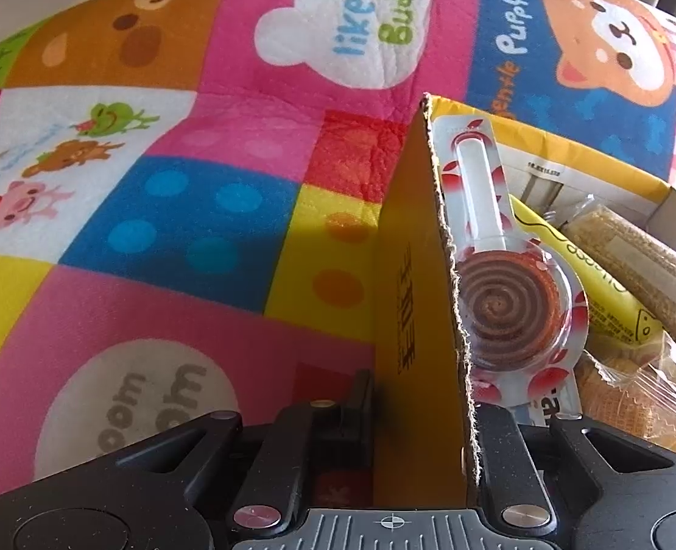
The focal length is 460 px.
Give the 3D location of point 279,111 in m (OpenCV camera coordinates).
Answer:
(-0.043, -0.116, 0.309)

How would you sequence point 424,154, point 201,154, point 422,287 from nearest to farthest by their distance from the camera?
1. point 422,287
2. point 424,154
3. point 201,154

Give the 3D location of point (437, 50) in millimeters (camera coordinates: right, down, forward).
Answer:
(71, -168, 306)

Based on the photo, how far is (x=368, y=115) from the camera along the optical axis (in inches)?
12.54

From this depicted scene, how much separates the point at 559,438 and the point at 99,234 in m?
0.205

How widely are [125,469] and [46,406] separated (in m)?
0.092

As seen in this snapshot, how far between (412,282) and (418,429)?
4.3cm

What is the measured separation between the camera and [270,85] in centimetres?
31.3

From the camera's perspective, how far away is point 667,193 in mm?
191

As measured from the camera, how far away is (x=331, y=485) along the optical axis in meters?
0.129

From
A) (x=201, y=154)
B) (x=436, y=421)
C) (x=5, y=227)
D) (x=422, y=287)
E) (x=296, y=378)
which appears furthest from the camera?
(x=201, y=154)

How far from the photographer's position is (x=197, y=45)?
302mm

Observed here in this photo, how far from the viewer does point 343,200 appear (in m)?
0.249

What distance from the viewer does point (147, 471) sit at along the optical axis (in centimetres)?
7.7

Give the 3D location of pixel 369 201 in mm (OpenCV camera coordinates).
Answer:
(17, -41, 254)

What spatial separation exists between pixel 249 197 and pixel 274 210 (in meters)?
0.016

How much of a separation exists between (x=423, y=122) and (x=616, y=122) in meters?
0.268

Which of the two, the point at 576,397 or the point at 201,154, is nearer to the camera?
the point at 576,397

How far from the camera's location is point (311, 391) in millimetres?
166

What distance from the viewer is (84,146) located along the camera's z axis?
266 millimetres

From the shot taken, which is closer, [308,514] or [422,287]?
[308,514]

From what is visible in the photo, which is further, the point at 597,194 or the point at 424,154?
the point at 597,194

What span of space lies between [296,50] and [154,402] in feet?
0.869
